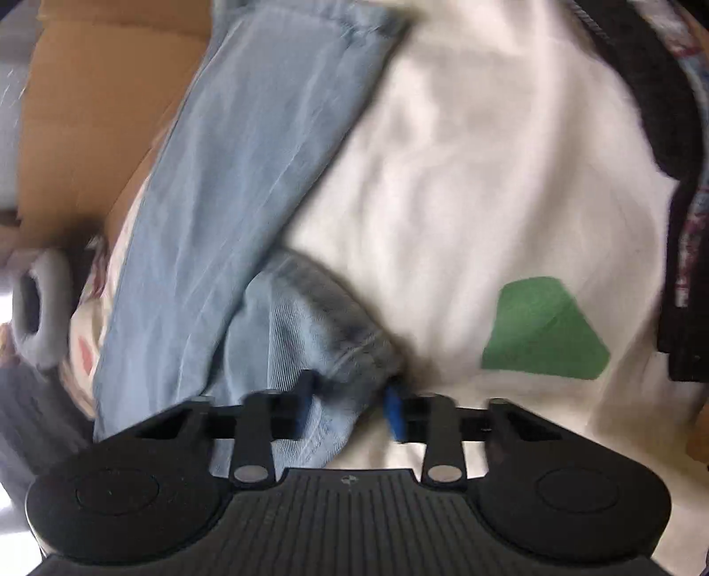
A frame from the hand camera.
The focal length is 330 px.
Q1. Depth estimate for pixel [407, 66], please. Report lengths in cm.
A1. 13.1 centimeters

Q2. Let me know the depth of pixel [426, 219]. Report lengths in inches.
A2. 5.4 inches

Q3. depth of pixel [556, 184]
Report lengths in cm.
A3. 10.0 centimeters

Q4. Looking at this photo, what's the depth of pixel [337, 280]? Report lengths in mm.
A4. 164 millimeters

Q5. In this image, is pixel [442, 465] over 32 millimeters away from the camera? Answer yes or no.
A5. yes

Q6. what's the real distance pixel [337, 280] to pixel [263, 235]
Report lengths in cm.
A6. 5.9 centimeters

